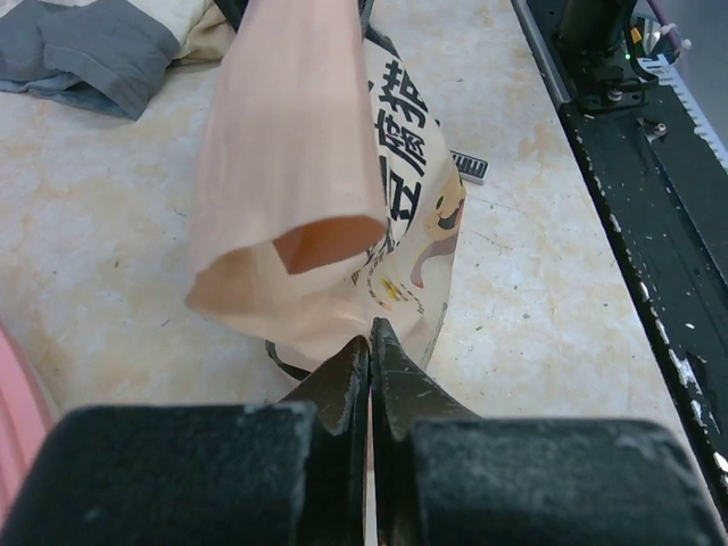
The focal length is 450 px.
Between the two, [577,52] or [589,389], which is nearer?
[589,389]

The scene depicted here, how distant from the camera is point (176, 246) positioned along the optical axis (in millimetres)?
370

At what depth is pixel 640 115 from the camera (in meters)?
0.424

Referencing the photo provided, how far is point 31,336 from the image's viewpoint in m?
0.334

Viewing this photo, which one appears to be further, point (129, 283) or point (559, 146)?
point (559, 146)

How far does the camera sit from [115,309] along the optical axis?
1.126ft

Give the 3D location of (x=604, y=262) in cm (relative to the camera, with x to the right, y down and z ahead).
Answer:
(19.0, -0.9, 35.8)

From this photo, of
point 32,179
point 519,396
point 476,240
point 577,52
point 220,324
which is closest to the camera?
point 519,396

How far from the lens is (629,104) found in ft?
1.395

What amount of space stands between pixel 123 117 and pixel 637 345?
0.501 metres

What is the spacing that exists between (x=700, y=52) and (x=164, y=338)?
0.595 meters

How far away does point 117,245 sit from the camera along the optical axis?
0.371m

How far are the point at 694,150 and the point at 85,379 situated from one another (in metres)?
0.544

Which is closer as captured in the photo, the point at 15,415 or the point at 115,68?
the point at 15,415

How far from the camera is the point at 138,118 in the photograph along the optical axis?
0.437 m

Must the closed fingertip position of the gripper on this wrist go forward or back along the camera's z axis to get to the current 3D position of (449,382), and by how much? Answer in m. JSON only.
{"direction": "forward", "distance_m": 0.166}

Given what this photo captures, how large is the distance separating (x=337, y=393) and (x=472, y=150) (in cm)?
36.9

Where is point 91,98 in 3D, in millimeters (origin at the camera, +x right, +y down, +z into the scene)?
(-280, -176, 442)

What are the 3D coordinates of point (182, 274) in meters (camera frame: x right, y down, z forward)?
(-0.151, 0.001, 0.357)

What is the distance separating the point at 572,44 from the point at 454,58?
0.120 m

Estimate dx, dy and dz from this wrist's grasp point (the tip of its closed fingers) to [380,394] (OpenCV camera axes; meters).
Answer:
(0.001, 0.005, -0.062)

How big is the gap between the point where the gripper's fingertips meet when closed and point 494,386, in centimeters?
19.5

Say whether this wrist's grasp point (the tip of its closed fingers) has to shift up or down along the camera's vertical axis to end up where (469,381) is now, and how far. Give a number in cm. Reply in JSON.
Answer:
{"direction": "down", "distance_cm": 5.7}

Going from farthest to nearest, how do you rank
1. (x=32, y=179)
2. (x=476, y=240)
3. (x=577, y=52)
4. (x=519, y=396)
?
(x=577, y=52) → (x=32, y=179) → (x=476, y=240) → (x=519, y=396)

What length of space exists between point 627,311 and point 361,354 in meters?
0.302

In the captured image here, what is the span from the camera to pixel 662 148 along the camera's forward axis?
0.404 metres

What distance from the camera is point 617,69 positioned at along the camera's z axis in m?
0.439
